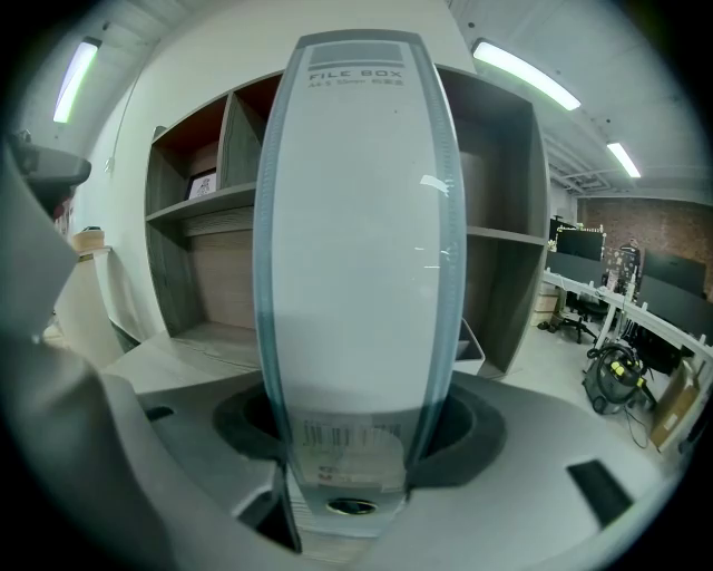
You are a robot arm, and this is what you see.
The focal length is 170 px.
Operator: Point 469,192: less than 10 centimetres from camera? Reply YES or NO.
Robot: NO
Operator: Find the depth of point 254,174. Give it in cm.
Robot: 27.9 centimetres
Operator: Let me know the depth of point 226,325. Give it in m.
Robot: 0.431 metres
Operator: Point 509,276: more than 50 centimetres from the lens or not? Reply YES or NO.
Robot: NO
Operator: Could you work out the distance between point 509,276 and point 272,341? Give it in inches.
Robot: 16.7 inches
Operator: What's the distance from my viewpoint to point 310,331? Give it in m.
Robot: 0.053 metres
